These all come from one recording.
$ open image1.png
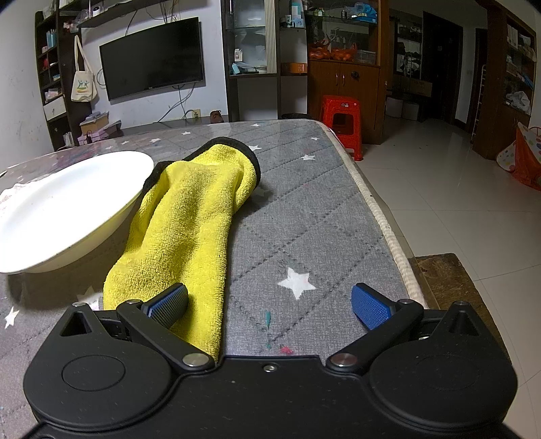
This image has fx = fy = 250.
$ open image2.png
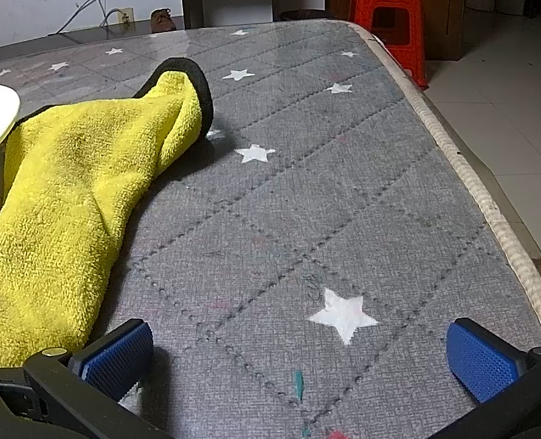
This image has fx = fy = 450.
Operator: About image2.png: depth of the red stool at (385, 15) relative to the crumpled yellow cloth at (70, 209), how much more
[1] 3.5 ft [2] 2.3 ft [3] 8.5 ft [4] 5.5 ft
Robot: 4
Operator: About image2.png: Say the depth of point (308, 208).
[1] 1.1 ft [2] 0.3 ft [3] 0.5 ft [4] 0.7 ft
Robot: 4
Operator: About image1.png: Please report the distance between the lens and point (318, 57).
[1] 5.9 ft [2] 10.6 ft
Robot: 1
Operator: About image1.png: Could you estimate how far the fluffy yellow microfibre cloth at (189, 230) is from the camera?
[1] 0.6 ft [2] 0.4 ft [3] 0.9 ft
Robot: 1
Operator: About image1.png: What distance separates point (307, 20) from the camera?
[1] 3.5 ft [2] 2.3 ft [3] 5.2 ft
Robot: 3
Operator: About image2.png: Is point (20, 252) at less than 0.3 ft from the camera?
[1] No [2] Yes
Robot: 1
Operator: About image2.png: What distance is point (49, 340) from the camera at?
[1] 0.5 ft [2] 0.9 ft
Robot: 1
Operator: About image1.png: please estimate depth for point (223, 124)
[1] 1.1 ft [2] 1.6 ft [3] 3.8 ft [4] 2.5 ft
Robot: 2
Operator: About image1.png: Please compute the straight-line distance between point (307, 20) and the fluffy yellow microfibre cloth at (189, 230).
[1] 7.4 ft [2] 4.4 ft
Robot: 1
